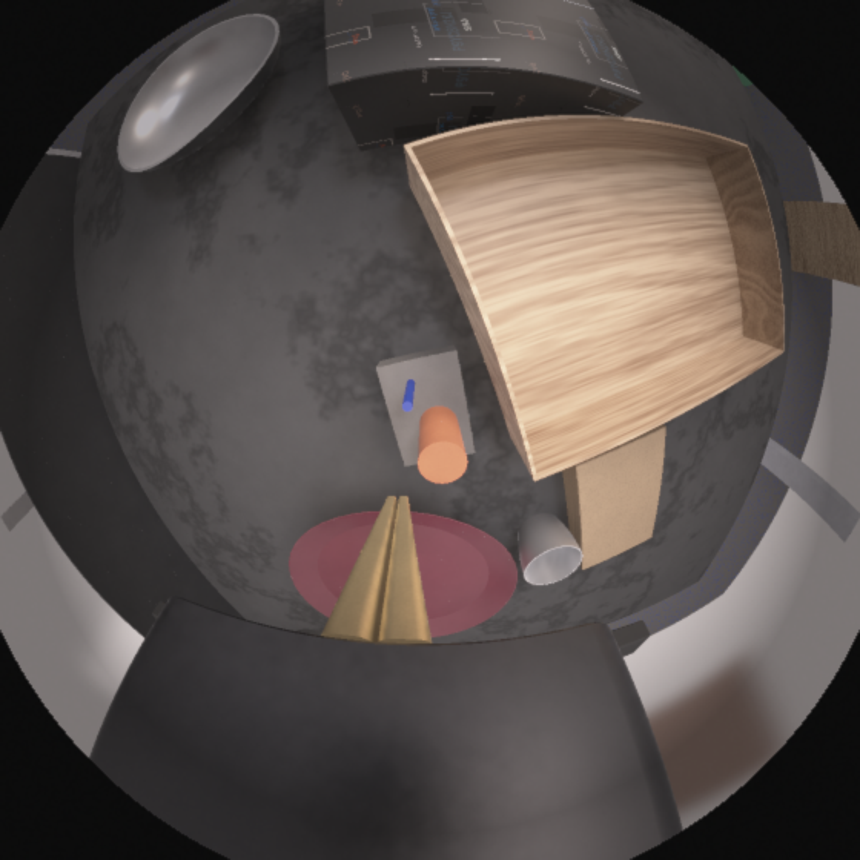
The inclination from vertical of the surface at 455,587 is 90°.
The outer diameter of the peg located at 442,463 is 0.027 m.
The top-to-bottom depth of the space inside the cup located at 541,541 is 0.046 m.
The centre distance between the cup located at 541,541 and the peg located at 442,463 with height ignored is 0.173 m.
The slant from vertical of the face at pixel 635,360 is 90°.
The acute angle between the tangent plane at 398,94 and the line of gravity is 0°.
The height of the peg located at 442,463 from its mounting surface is 0.052 m.
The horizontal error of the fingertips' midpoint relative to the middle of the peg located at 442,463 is 0.023 m.
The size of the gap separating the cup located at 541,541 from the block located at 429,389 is 0.108 m.
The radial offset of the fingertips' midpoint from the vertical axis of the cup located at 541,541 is 0.195 m.
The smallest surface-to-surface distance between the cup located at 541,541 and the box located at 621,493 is 0.005 m.
